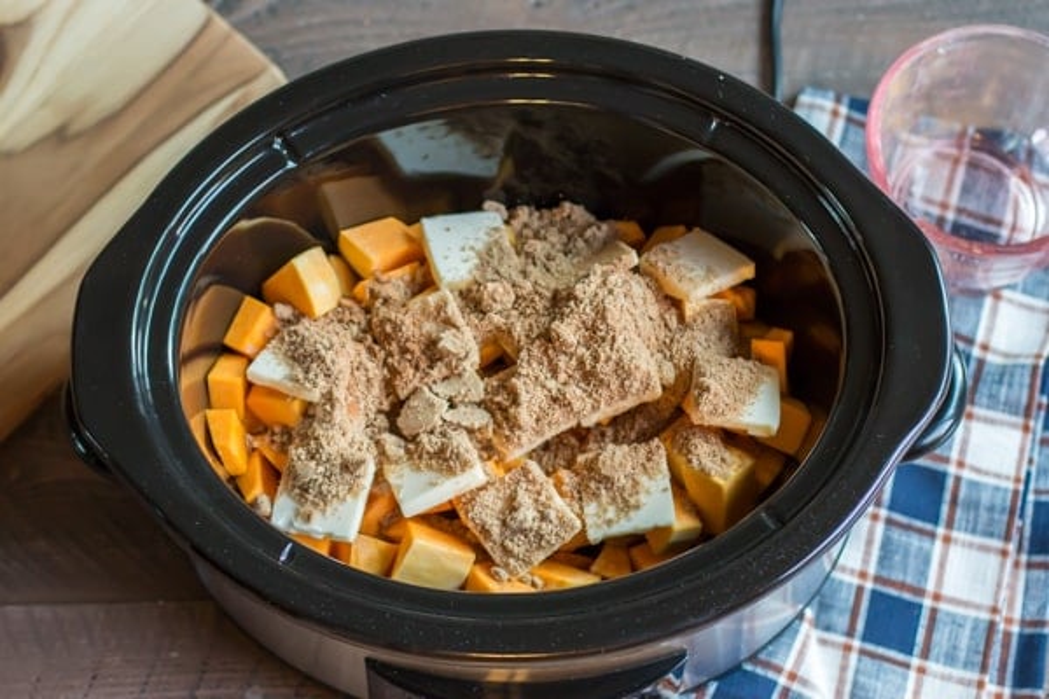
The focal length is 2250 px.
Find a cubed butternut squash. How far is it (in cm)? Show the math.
Position in the image: (432, 558)
Edge pixels: (399, 549), (469, 567)
Apparent span = √((469 − 399)² + (567 − 549)²) = 72 px
True span ≈ 2.8 cm
Distance from the camera = focal length × true span / apparent span = 2250 × 2.8 / 72 = 87.5 cm
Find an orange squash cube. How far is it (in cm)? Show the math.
Position in the image: (380, 247)
Edge pixels: (340, 247), (420, 245)
Apparent span = √((420 − 340)² + (247 − 245)²) = 80 px
True span ≈ 3.4 cm
Distance from the camera = focal length × true span / apparent span = 2250 × 3.4 / 80 = 95.6 cm
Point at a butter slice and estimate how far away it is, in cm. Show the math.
Position in the image: (696, 266)
Edge pixels: (640, 264), (752, 266)
Apparent span = √((752 − 640)² + (266 − 264)²) = 112 px
True span ≈ 4.7 cm
Distance from the camera = focal length × true span / apparent span = 2250 × 4.7 / 112 = 94.4 cm
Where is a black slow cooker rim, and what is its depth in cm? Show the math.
Position in the image: (499, 612)
Edge pixels: (79, 367), (946, 367)
Apparent span = 946 − 79 = 867 px
True span ≈ 32.7 cm
Distance from the camera = focal length × true span / apparent span = 2250 × 32.7 / 867 = 84.9 cm
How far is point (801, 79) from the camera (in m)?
1.099
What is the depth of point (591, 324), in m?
0.907
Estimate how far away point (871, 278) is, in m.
0.875
